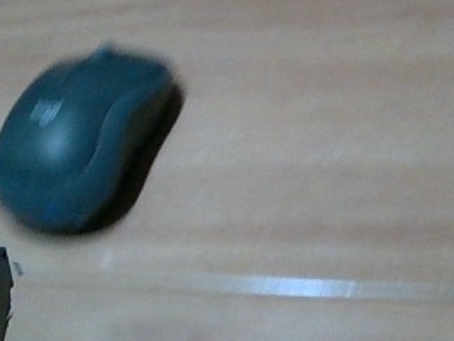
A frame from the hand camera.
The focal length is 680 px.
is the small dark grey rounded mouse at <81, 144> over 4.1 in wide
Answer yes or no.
No
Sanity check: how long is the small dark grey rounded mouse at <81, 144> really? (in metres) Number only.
0.086
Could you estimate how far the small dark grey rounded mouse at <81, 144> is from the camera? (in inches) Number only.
10.1
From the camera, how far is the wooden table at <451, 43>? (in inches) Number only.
12.7
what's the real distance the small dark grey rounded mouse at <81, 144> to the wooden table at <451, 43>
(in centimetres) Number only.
17.9
